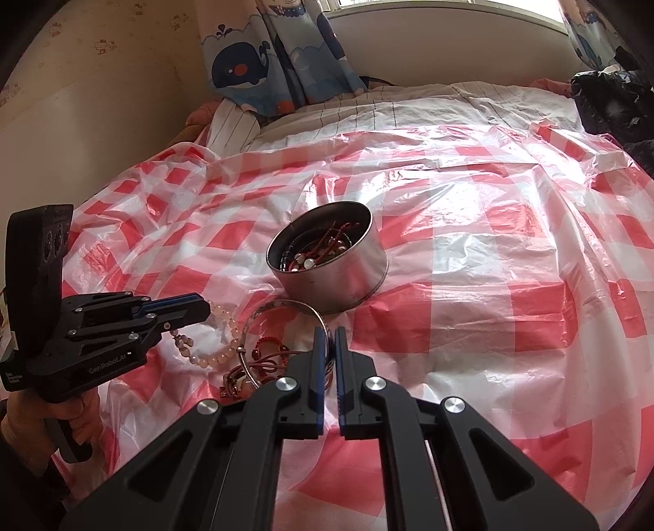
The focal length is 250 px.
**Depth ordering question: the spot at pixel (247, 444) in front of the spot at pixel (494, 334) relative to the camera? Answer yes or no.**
Yes

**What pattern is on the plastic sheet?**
It has a red and white checked pattern.

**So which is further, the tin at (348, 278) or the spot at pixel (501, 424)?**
The tin at (348, 278)

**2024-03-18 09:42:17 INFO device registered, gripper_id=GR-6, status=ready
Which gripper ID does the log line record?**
The log line records the gripper ID GR-6.

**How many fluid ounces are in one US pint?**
16 fluid ounces

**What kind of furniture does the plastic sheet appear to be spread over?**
A bed

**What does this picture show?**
Black gripper jaws reach toward a silver bangle and other jewelry beside a round metal tin on a checked plastic sheet, while a hand holds another black gripper at the left.

